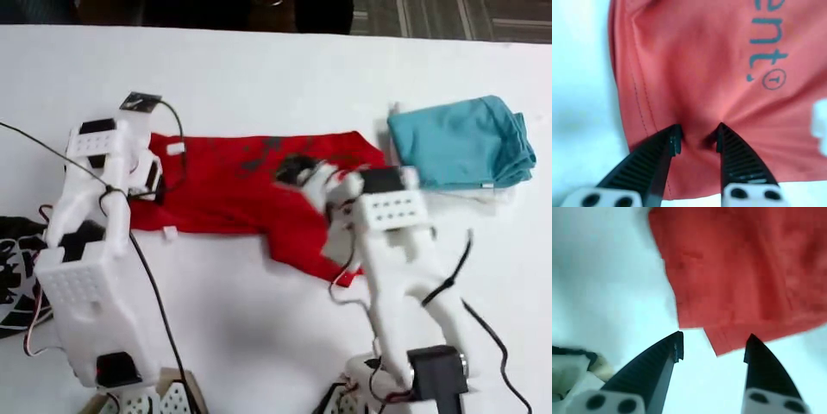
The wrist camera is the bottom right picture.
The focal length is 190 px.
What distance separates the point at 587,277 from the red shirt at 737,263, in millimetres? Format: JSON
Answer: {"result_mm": 129}
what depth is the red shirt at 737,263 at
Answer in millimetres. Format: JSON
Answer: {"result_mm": 161}
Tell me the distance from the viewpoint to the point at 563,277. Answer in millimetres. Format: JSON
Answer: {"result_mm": 171}
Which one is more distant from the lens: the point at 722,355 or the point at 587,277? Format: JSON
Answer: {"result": "point at 722,355"}
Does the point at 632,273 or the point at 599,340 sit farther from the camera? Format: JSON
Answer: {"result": "point at 599,340"}
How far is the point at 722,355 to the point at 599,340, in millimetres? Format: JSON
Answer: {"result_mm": 126}
